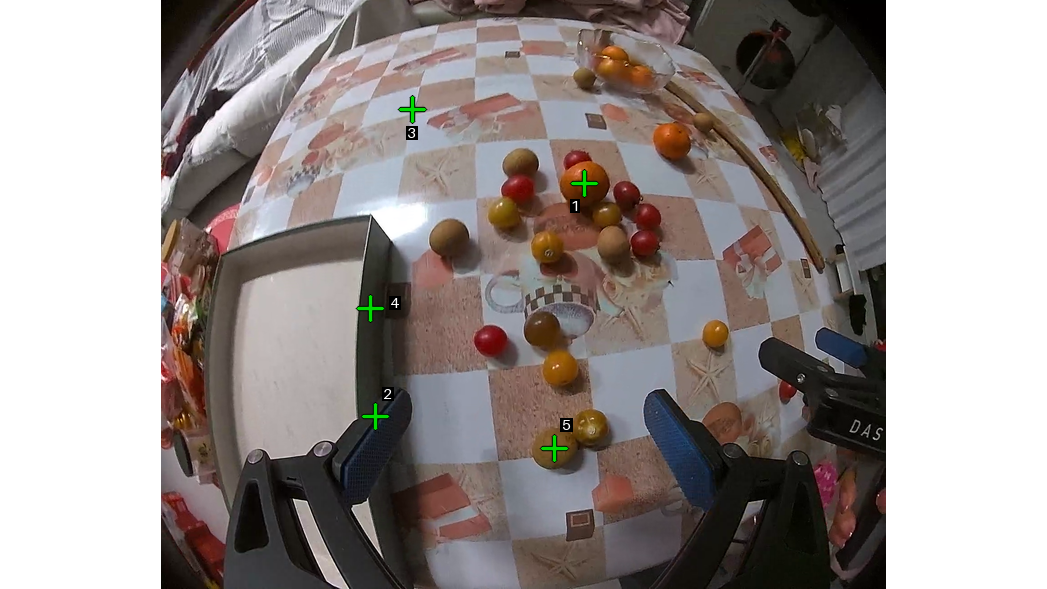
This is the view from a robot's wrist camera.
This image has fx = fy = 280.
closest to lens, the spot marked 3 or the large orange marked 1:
large orange marked 1
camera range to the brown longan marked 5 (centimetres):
14.7
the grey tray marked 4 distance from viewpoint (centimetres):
15.5
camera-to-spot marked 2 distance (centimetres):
8.2
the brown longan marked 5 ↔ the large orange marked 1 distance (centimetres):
17.1
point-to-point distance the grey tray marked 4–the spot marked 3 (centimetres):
22.5
